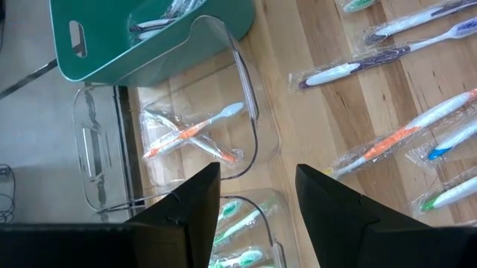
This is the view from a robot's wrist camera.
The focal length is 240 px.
How far ahead along the tool axis is the toothbrush seen at (x=463, y=29) from the TCP?
154 mm.
Check whether the toothbrush seen at (x=463, y=29) lies right of the TCP. (yes/no)
Yes.
Quick one: in the hand's frame, is the toothbrush seen at (x=463, y=29) up or down from the tool line, and how far?
Up 73 mm.
